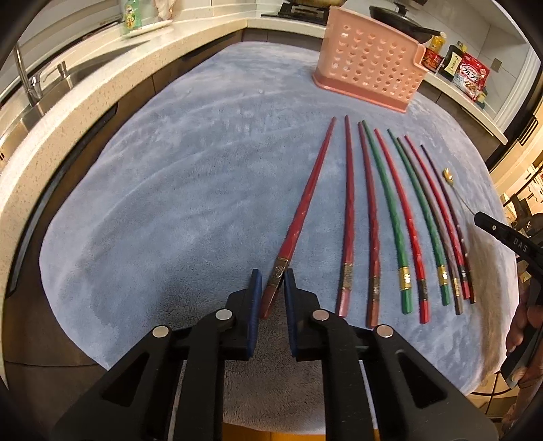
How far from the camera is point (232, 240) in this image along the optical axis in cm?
14.7

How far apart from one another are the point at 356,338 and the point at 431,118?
1.656ft

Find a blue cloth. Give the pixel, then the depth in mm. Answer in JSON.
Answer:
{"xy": [169, 203], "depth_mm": 154}

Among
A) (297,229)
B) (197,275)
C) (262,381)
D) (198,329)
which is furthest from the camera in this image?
(297,229)

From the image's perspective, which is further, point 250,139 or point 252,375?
point 250,139

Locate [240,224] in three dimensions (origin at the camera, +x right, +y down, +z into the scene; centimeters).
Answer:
(-2.3, 0.3, 15.4)

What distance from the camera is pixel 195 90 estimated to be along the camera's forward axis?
0.242 metres

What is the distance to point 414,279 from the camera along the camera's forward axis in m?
0.149

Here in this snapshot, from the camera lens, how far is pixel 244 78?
270mm

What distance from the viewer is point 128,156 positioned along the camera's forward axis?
0.172 m

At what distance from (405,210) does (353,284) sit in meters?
0.101

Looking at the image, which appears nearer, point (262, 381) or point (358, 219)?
point (262, 381)

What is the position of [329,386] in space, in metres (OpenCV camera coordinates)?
(0.016, 0.048, 0.044)

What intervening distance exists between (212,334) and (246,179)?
133mm

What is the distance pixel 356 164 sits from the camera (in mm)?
202

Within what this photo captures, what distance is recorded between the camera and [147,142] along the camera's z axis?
184mm

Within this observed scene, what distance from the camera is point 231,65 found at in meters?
0.298

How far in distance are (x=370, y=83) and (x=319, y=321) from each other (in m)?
0.353
